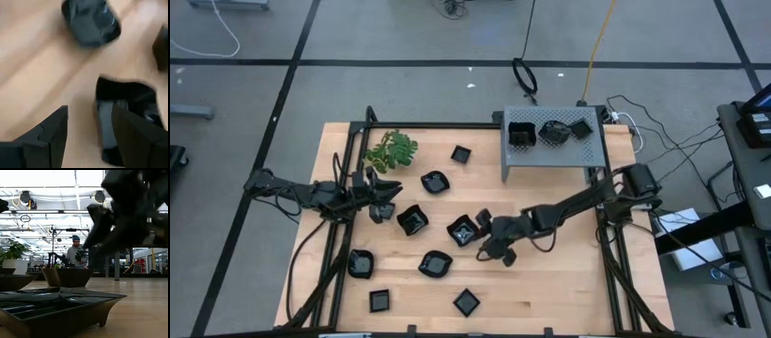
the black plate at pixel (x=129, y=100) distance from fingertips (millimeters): 73
